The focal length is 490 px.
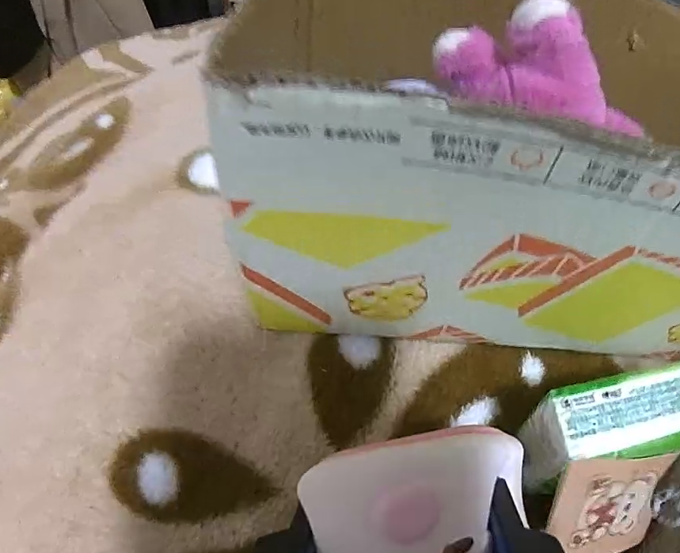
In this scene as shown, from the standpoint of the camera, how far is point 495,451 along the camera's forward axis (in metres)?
0.096

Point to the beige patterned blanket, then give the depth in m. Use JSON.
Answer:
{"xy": [58, 407], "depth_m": 0.175}

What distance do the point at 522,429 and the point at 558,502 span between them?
0.039 m

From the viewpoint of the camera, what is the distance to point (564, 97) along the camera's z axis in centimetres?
15.3

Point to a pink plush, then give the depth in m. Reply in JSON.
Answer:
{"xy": [533, 66], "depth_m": 0.154}

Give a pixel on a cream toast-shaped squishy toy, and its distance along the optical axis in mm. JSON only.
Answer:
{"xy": [406, 526], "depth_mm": 83}

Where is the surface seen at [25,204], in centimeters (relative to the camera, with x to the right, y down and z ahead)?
(-19.0, -5.2, 25.0)

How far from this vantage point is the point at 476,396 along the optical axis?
179 millimetres

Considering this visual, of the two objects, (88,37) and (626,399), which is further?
(88,37)

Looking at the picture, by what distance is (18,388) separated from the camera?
18.4 cm

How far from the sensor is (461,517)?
8.6 centimetres

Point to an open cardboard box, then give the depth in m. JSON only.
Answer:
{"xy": [493, 233], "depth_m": 0.131}

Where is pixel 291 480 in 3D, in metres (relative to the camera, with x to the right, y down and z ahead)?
(-0.018, 0.069, 0.157)

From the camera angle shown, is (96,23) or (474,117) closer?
(474,117)

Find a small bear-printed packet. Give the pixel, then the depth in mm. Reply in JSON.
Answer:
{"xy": [604, 510], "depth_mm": 119}

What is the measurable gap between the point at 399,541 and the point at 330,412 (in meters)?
0.091

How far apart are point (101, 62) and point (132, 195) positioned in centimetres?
22.2

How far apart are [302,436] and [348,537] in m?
0.084

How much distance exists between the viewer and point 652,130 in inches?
9.36

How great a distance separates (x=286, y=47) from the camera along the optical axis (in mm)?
188

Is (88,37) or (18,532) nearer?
(18,532)

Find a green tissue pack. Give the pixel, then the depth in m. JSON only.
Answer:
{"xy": [643, 407], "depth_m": 0.124}

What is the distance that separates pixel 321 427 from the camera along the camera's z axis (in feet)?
0.553
